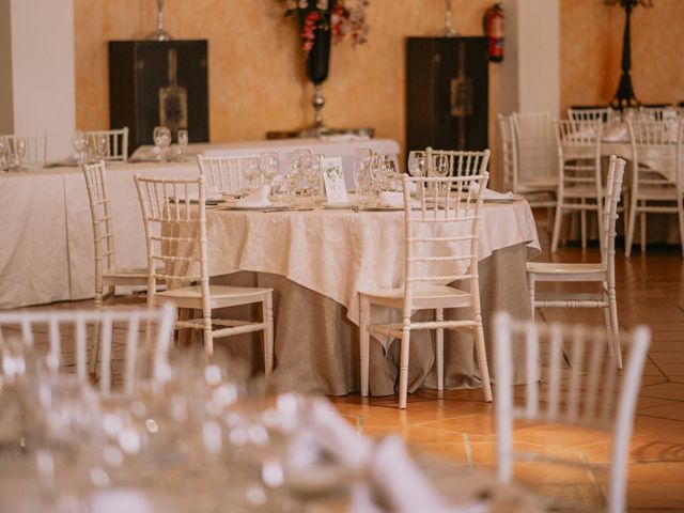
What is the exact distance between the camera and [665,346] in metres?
8.91

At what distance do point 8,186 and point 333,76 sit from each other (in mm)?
7351

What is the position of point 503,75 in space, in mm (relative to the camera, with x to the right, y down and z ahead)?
(1606, -1797, 17871)

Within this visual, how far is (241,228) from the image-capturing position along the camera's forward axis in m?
7.60

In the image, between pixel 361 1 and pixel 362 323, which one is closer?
pixel 362 323

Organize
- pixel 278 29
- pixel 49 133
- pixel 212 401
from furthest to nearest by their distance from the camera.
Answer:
pixel 278 29, pixel 49 133, pixel 212 401

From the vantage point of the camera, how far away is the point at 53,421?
8.81 ft

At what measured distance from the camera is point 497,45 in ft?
58.0

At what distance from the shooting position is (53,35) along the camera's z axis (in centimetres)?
1324

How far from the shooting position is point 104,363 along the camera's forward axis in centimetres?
379

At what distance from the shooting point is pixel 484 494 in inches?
111

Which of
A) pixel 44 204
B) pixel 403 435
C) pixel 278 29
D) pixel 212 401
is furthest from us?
pixel 278 29

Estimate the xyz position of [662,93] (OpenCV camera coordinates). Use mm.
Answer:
(3392, -1727, 19092)

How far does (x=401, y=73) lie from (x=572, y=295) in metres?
9.40

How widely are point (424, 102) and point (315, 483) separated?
14631 millimetres

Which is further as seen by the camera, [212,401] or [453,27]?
[453,27]

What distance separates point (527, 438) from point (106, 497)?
432 cm

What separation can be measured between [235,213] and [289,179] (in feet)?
1.79

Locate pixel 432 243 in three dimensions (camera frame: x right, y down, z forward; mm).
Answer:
(379, -56, 7557)

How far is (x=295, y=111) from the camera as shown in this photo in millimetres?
16882

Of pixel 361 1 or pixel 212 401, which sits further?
pixel 361 1

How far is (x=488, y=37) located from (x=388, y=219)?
9.91m

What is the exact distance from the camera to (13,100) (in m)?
13.1
